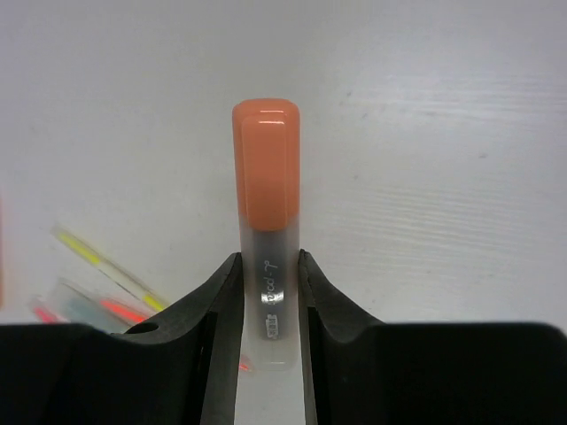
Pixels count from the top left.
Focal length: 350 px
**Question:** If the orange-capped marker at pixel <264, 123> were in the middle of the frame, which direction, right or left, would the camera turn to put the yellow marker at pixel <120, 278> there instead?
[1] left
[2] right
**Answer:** 1

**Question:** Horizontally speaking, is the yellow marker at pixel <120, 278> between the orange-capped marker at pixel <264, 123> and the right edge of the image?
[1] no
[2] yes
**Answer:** 1

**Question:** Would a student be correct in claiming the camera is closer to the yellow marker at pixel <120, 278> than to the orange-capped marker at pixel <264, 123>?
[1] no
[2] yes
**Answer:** 1

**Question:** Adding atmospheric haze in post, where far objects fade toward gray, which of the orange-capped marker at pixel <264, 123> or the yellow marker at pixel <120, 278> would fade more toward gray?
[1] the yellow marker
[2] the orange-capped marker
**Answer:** 1

